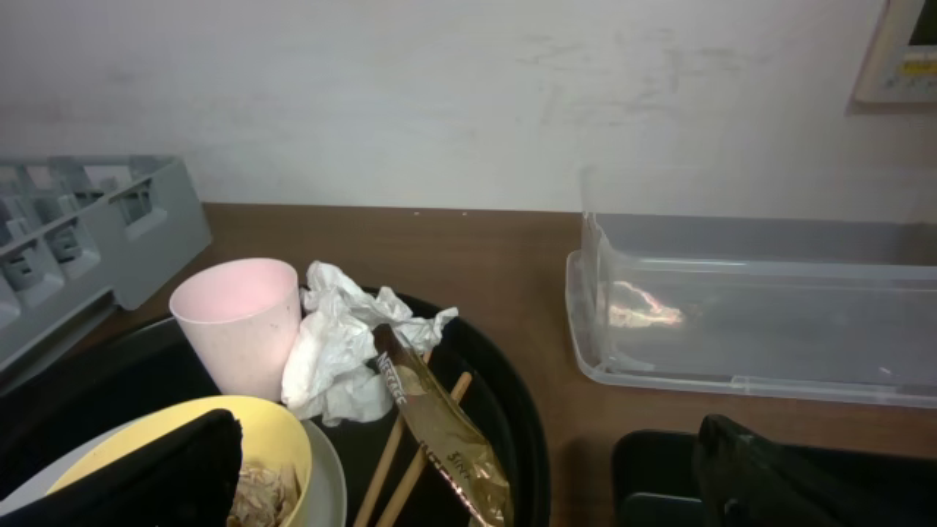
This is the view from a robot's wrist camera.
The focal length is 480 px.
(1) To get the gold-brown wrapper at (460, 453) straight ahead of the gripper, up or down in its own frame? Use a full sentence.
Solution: In the gripper's own frame, the vertical direction toward the gold-brown wrapper at (460, 453) is down.
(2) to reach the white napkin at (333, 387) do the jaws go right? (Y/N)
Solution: N
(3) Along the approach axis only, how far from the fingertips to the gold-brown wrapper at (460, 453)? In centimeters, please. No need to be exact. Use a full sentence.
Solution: The approach depth from the fingertips to the gold-brown wrapper at (460, 453) is about 12 centimeters.
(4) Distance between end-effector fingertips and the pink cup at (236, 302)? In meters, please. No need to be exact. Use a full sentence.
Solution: Distance from the claw tips to the pink cup at (236, 302) is estimated at 0.29 meters.
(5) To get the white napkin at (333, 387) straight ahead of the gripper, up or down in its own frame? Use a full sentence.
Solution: To aim directly at the white napkin at (333, 387), the end effector must shift, in its own frame, down.
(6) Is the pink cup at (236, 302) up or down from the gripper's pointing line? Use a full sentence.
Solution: For pointing at the pink cup at (236, 302), the required vertical shift in gripper coordinates is down.
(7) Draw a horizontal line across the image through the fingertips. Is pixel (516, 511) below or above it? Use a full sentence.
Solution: Pixel (516, 511) appears below the fingertips in the image.
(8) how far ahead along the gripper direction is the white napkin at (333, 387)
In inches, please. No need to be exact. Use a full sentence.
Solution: Only counting the approach direction, the white napkin at (333, 387) is forward of the fingertip plane by 7 inches.
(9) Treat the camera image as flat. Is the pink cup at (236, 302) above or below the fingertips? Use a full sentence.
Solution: In the camera image, the pink cup at (236, 302) is above the fingertips.
